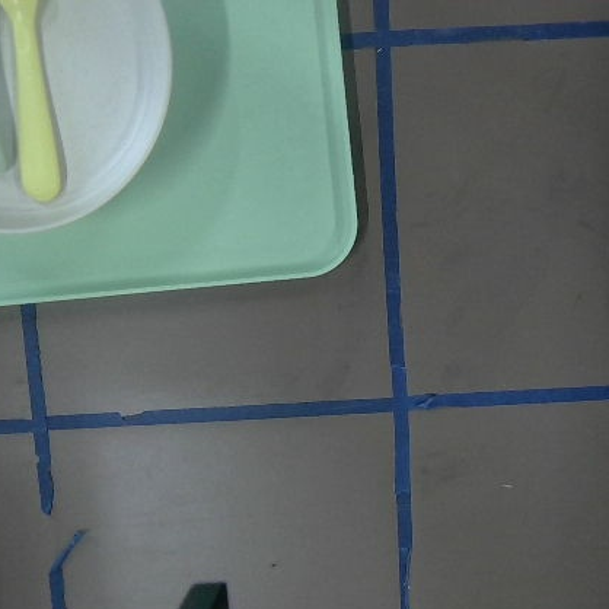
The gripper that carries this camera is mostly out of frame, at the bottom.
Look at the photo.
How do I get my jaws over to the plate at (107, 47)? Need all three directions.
Left 18.4 cm, up 21.9 cm and forward 28.1 cm.

